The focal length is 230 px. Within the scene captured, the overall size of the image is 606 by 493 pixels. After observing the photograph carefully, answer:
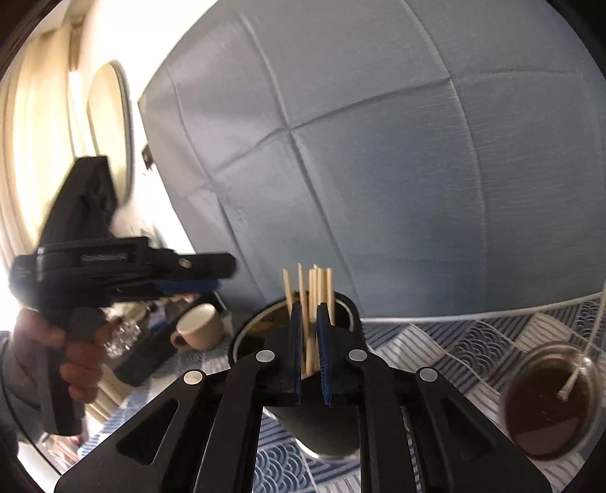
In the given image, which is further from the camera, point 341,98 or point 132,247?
point 341,98

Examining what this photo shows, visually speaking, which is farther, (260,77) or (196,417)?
(260,77)

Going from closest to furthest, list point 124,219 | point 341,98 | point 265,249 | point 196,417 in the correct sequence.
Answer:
point 196,417 < point 341,98 < point 265,249 < point 124,219

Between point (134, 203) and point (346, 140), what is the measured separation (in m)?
0.730

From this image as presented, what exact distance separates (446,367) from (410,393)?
0.242 meters

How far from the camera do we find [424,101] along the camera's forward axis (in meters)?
0.180

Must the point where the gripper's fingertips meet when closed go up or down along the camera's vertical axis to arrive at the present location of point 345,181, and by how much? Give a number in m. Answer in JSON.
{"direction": "up", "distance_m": 0.123}

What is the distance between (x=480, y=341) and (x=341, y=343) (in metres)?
0.277

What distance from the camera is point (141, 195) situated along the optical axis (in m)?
0.575

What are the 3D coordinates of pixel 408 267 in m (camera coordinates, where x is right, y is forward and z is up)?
(0.141, 0.289, -0.020)

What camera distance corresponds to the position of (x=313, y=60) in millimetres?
208

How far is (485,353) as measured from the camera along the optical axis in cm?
21.1

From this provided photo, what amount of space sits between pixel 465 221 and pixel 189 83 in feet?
1.582

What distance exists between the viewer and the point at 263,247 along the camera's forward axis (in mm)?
404

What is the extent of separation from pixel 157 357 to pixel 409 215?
0.576 metres

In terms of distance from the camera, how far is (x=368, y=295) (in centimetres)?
34.6

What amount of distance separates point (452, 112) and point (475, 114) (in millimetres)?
27

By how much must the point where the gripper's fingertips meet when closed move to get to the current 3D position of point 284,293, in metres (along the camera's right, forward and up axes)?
(-0.036, 0.310, -0.042)

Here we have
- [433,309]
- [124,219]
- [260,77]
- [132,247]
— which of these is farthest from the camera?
[124,219]

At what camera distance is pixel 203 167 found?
380 millimetres

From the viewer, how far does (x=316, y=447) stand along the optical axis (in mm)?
169

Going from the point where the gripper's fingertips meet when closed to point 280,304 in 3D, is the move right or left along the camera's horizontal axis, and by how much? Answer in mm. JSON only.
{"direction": "left", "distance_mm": 22}

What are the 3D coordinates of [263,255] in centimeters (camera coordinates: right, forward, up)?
(-7.1, 41.5, -0.6)

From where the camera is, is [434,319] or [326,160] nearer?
[326,160]

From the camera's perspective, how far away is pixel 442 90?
0.163 metres

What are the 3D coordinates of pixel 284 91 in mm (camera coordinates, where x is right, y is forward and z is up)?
(-23, 246, 205)

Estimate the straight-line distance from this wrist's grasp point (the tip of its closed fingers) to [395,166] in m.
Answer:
0.197
